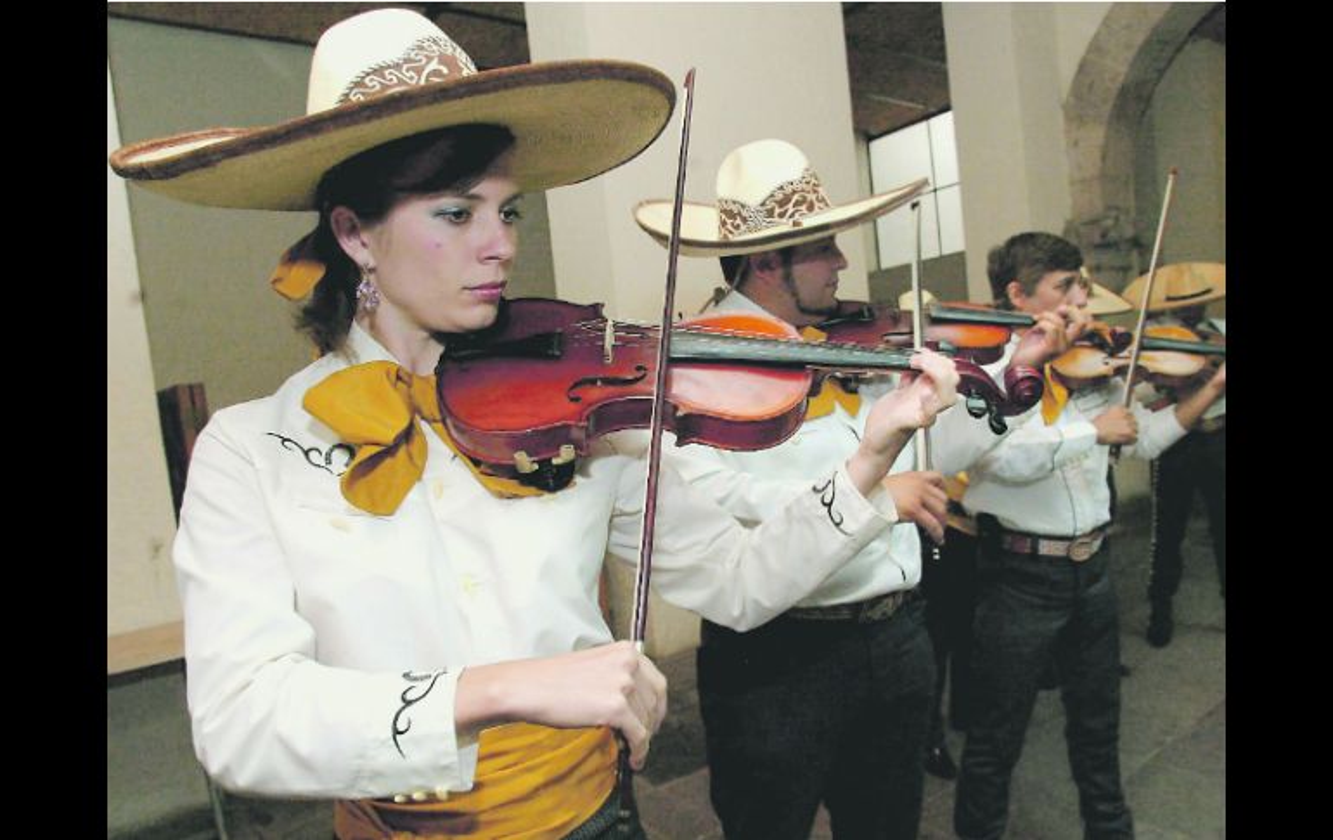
Looking at this photo, what's the depth of the yellow silk scarf at pixel 388,433? Answer in centimetres. Number only.
Answer:
89.7
